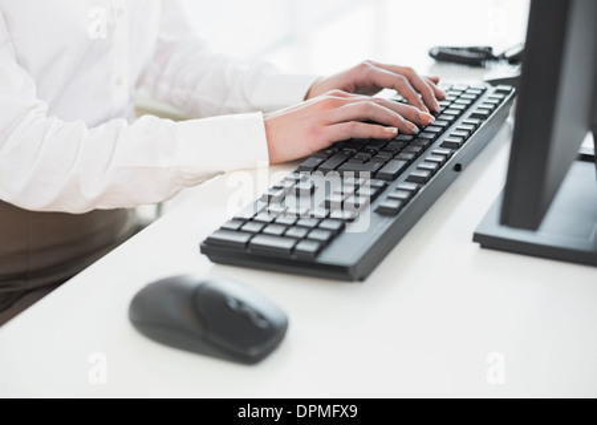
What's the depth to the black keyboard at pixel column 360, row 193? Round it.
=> 110 cm from the camera.
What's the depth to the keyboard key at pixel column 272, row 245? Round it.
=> 103 cm from the camera.
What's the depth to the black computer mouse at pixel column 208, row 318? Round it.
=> 93 cm from the camera.
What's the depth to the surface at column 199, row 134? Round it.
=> 122 cm from the camera.
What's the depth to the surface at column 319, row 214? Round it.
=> 106 cm from the camera.
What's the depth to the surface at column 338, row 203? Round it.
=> 108 cm from the camera.
